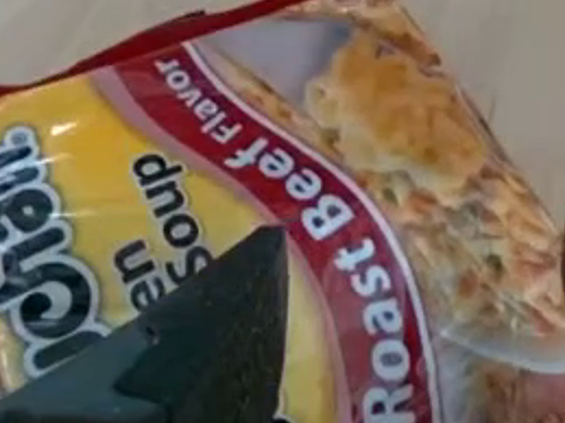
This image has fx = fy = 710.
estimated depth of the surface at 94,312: 13 cm
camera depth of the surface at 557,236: 14 cm
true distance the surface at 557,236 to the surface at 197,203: 7 cm
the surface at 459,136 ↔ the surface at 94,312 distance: 8 cm
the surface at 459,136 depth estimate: 15 cm
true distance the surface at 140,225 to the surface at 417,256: 5 cm
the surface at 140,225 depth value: 13 cm
